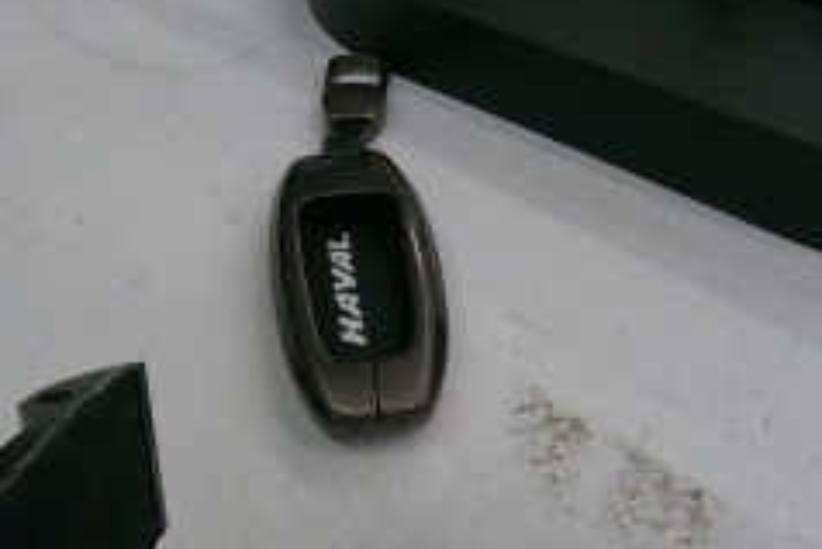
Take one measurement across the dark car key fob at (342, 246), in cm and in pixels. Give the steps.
Actual span ≈ 4.0 cm
Opposite edges: (270, 259), (431, 232)
Span in pixels = √((431 − 270)² + (259 − 232)²) = 163 px
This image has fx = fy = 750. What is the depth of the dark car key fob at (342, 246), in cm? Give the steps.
Depth = focal length × actual span ÷ span in pixels = 750 × 4.0 ÷ 163 = 18.4 cm
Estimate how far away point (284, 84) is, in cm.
25.3
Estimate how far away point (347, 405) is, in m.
0.16
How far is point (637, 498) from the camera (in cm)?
16.0
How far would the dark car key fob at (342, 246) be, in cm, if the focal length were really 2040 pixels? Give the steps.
Depth = focal length × actual span ÷ span in pixels = 2040 × 4.0 ÷ 163 = 50.1 cm
